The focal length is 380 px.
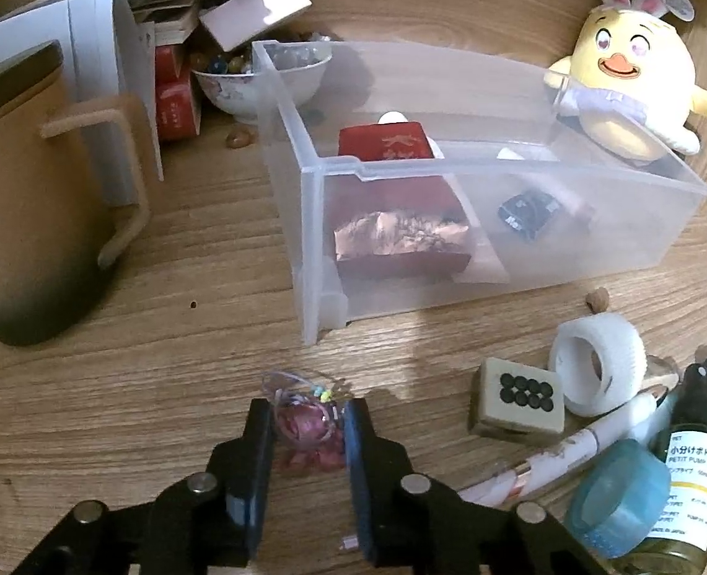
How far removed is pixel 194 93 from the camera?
0.741 feet

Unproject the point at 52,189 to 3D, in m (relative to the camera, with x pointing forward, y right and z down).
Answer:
(0.102, -0.105, -0.038)

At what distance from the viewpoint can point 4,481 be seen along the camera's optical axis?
87 mm

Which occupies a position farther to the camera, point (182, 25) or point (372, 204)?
point (182, 25)

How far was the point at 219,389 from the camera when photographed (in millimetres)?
131

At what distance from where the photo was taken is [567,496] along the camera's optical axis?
112 mm

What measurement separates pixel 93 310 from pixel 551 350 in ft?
0.67

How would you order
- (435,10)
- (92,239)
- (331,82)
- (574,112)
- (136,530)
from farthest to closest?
1. (435,10)
2. (574,112)
3. (331,82)
4. (92,239)
5. (136,530)

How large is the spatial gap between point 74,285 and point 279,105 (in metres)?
0.11

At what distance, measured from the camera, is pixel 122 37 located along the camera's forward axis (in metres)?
0.14

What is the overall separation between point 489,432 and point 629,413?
0.06 metres

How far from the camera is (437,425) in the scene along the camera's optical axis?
130 millimetres

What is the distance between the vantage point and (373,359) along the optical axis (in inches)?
5.78

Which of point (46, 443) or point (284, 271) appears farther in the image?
point (284, 271)

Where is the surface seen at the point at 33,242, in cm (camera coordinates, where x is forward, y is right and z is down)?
(10.2, -11.5, -1.9)

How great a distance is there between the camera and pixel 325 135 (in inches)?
9.82

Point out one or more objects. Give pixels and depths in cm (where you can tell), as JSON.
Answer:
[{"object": "yellow chick plush", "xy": [626, 82]}, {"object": "brown lidded mug", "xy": [6, 206], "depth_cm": 8.6}, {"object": "clear plastic bin", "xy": [434, 175]}, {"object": "die", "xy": [518, 405], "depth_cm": 12.0}, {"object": "red box", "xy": [391, 147], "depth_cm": 21.2}]

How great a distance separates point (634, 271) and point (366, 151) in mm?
191
